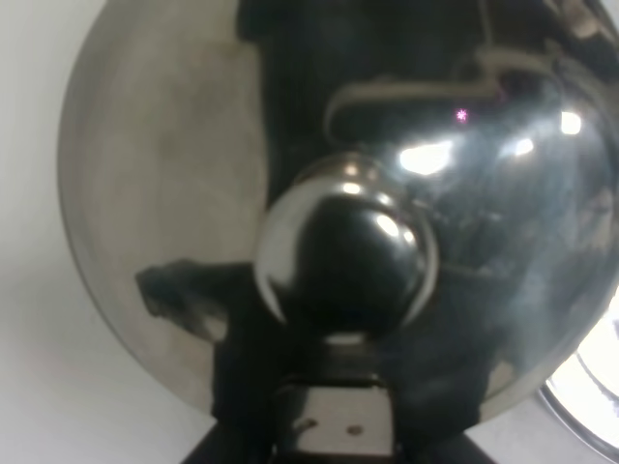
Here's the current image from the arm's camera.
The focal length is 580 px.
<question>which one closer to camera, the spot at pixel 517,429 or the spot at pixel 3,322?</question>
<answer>The spot at pixel 517,429.</answer>
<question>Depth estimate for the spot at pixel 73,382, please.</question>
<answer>0.211 metres.</answer>
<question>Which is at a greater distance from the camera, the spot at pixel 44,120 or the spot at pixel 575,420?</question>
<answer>The spot at pixel 44,120.</answer>
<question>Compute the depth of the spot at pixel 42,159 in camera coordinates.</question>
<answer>0.200 metres.</answer>
